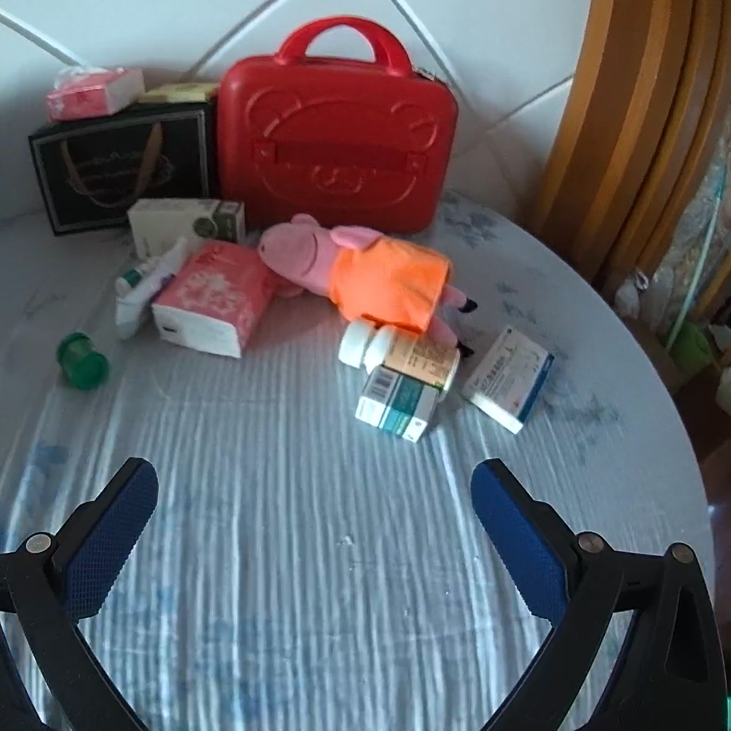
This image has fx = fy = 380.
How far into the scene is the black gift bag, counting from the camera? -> 0.416 metres.
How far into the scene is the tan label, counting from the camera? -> 0.313 metres.
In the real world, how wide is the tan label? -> 0.036 metres.
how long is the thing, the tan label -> 0.056 metres.
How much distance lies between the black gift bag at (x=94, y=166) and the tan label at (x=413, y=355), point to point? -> 0.477 metres.
